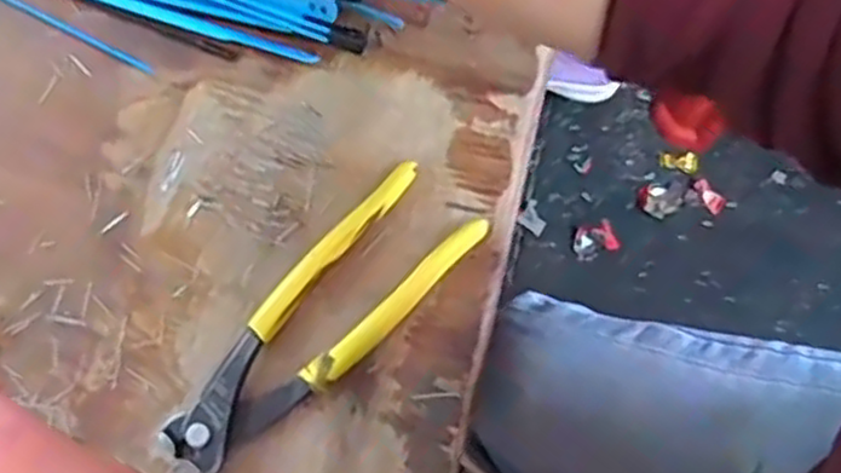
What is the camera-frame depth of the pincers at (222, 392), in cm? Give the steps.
Edge pixels: (209, 472), (464, 224)
Actual size parallel to the image plane ≈ 15.8 cm
Size in pixels = √((464 − 209)² + (472 − 224)²) = 356 px
Focal length ≈ 830 px
Depth = focal length × actual size / size in pixels = 830 × 15.8 / 356 = 36.8 cm
